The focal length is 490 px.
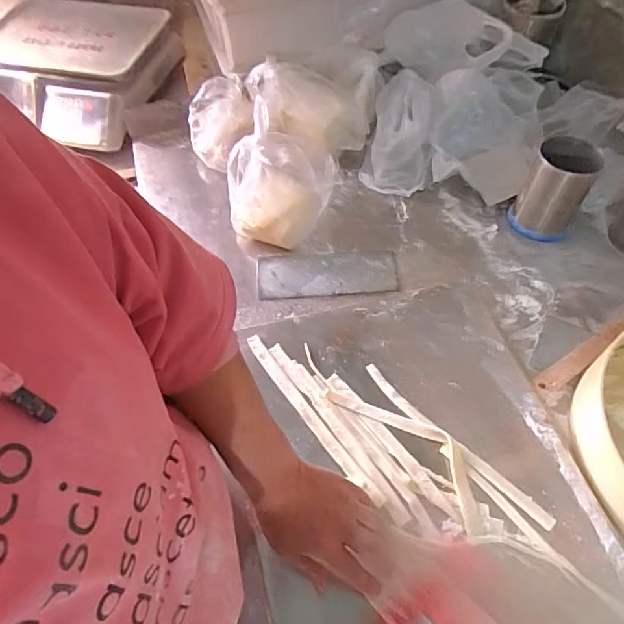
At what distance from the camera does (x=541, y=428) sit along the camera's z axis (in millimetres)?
552

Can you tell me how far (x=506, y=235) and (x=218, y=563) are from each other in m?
0.606

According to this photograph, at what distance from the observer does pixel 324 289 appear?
0.677 meters

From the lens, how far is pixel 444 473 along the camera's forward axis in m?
0.525

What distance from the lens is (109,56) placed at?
856 millimetres

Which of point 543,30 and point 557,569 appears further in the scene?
point 543,30

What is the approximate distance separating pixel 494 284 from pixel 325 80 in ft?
1.325

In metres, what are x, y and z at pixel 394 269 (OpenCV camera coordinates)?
(0.117, -0.060, 0.695)

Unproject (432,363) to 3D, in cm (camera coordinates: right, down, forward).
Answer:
(14.7, 6.2, 59.6)

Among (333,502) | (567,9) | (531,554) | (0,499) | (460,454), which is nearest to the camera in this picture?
(0,499)

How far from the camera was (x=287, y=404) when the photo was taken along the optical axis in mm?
567

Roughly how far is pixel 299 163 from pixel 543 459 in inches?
17.83

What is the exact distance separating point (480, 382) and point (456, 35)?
0.548 m

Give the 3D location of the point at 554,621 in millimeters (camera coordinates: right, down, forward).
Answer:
(220, 282, 446)

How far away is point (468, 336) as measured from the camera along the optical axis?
2.024 ft

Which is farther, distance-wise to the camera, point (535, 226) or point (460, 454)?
point (535, 226)

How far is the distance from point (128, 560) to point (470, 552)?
1.202ft

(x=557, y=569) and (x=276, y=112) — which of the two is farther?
(x=276, y=112)

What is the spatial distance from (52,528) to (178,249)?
0.669 ft

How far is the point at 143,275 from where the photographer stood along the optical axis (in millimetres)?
306

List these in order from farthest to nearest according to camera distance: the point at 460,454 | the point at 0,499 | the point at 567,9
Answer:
the point at 567,9, the point at 460,454, the point at 0,499

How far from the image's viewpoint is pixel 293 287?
0.681 m

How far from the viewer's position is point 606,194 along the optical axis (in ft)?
2.470
